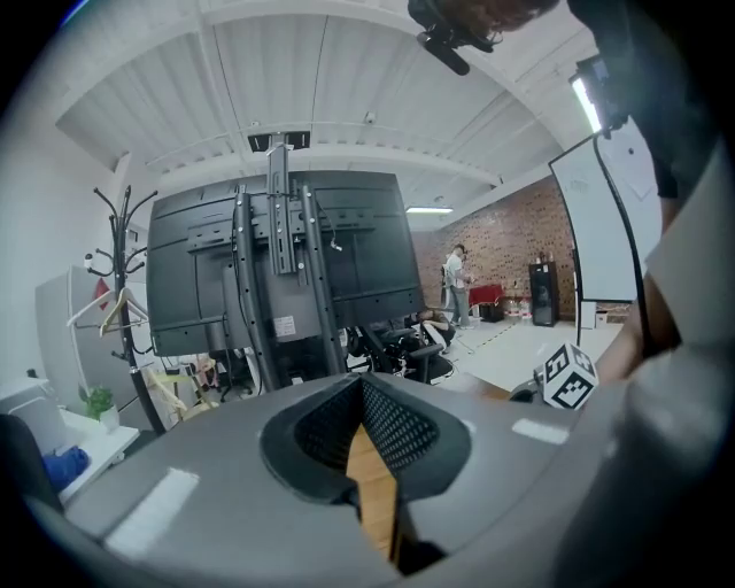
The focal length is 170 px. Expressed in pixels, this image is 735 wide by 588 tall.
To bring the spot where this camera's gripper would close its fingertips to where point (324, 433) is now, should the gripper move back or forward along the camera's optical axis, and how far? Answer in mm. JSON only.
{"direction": "back", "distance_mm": 37}

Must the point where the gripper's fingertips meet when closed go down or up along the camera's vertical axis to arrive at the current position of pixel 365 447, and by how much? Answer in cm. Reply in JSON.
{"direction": "down", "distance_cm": 33.2}

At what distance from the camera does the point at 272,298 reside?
1.737 ft

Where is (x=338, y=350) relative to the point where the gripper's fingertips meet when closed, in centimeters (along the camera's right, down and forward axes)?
(-8.6, 12.0, 38.9)

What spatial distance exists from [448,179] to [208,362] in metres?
4.173

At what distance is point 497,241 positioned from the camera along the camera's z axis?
289.4 centimetres

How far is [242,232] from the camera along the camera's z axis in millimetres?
427

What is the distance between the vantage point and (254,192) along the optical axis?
548mm

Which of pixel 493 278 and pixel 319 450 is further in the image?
pixel 493 278

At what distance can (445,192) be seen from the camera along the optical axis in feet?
9.931

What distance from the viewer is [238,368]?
1869mm

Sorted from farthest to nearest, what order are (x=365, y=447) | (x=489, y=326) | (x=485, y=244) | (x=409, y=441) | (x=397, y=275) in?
(x=485, y=244) > (x=489, y=326) > (x=397, y=275) > (x=365, y=447) > (x=409, y=441)

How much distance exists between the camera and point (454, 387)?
517mm

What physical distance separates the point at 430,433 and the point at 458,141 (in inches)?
117.22

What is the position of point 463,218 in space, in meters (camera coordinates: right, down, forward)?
(2.309, -1.730, 3.556)

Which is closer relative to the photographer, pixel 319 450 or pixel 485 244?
pixel 319 450

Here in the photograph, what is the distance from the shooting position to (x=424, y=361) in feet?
3.570

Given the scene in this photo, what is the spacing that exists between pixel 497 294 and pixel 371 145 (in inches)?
133.21

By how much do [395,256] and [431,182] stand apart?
2889mm

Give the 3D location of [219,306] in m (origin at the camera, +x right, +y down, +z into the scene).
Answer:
(-0.493, 0.046, 0.491)

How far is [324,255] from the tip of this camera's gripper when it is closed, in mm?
439

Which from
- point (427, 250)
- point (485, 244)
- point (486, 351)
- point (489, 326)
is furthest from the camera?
point (427, 250)

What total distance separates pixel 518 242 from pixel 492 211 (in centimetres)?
86.1

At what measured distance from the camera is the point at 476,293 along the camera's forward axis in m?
3.357

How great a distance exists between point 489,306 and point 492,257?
0.995 metres

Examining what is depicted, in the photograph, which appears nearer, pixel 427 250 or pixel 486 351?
pixel 486 351

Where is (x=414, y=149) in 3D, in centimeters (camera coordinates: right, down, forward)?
(67.9, -196.5, 193.8)
